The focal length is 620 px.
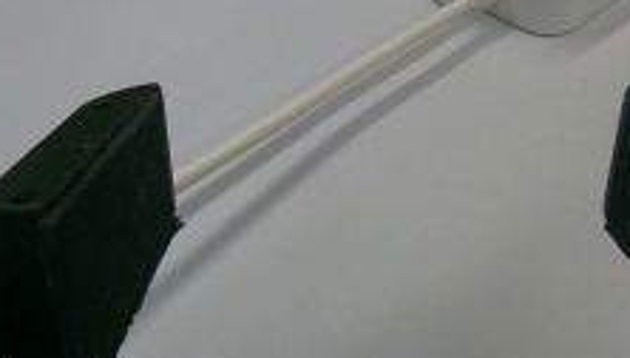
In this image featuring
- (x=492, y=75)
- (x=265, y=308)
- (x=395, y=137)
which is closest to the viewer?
(x=265, y=308)

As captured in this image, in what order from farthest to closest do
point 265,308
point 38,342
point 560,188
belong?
1. point 560,188
2. point 265,308
3. point 38,342

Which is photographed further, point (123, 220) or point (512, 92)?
point (512, 92)

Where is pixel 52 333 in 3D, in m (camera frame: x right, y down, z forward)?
(-0.032, 0.019, 0.078)

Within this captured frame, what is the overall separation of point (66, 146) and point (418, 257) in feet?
0.458

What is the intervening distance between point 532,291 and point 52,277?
0.511 ft

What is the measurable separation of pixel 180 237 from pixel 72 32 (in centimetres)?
14.9

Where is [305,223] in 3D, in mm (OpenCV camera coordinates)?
(-3, 15, 218)

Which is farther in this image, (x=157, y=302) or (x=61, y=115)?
(x=61, y=115)

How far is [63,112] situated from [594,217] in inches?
8.53

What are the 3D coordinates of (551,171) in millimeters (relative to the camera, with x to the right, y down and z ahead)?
(88, -3, 223)

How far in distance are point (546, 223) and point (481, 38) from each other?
0.351 feet

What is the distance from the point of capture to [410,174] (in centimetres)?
22.9

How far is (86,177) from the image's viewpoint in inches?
3.18

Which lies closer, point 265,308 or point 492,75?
point 265,308

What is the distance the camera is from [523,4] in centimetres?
27.0

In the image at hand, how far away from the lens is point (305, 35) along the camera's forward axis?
291 millimetres

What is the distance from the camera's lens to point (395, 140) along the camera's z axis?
24.0 cm

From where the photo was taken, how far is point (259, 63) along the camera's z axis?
28.0cm

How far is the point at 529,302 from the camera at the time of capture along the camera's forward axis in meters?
0.190

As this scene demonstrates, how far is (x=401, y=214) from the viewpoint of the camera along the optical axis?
216mm

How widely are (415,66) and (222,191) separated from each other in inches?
4.04

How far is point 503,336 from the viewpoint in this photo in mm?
184
